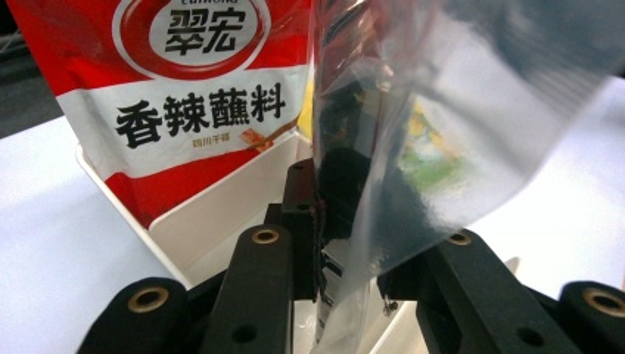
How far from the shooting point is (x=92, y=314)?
0.21 metres

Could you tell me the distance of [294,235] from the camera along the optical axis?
3.14 inches

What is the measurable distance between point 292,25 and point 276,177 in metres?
0.12

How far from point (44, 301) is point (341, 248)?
0.762ft

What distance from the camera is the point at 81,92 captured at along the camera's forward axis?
16.3 cm

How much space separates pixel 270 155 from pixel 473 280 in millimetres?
194

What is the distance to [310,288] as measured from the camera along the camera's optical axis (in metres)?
0.08

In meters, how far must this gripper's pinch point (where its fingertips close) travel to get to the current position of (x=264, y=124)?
0.14

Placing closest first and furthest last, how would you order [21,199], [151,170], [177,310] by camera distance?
[177,310] → [151,170] → [21,199]

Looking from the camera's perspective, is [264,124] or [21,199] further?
[21,199]

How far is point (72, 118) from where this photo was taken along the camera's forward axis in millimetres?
168

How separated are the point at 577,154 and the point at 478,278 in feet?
1.37

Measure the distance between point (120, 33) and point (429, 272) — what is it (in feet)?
0.57

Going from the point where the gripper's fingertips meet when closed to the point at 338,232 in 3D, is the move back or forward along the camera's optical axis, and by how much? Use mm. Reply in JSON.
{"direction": "back", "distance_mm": 33}

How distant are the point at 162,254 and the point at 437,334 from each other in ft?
0.42

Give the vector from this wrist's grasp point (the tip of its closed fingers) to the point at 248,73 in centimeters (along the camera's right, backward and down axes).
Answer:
(-5.1, -9.3, -7.5)

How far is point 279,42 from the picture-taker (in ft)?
0.67

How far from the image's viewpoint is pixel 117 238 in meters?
0.24

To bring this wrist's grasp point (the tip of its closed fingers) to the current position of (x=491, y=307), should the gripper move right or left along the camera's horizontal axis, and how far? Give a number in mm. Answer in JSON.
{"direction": "right", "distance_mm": 21}

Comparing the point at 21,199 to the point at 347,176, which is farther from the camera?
the point at 21,199

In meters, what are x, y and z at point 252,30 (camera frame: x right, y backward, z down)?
(-0.036, -0.189, -0.087)

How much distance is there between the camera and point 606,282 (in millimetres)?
262

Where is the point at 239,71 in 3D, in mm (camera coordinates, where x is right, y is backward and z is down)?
(-46, -203, -67)

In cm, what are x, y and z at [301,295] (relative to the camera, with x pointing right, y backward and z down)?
(-0.3, -8.0, 2.9)

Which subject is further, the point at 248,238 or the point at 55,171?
the point at 55,171

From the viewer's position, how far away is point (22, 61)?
4.788ft

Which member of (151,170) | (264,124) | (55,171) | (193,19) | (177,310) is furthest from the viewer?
(55,171)
